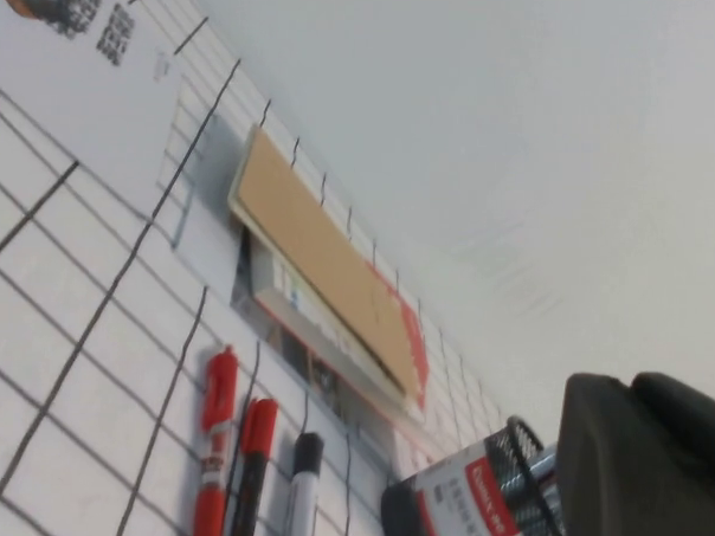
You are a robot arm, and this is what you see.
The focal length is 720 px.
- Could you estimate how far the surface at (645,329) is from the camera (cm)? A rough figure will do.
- about 89 cm
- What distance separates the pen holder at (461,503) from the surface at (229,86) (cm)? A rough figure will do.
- about 41 cm
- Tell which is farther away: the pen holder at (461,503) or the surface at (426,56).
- the surface at (426,56)
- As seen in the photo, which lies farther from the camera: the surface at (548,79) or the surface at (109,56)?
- the surface at (548,79)
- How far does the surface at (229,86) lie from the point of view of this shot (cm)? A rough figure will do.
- about 65 cm
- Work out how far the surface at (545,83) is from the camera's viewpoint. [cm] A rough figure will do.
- about 75 cm
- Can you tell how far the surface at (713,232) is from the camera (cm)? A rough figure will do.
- about 83 cm
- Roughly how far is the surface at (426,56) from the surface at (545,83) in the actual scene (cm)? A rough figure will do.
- about 13 cm
